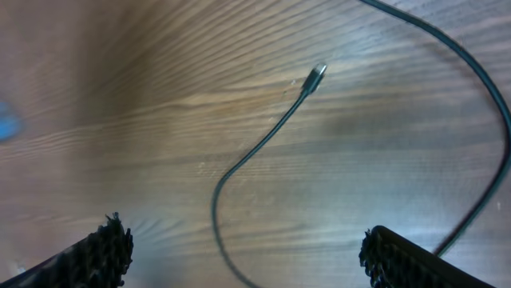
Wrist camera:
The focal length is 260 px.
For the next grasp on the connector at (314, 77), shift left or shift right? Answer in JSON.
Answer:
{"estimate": "right"}
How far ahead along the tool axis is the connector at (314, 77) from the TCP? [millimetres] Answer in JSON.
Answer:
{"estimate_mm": 170}
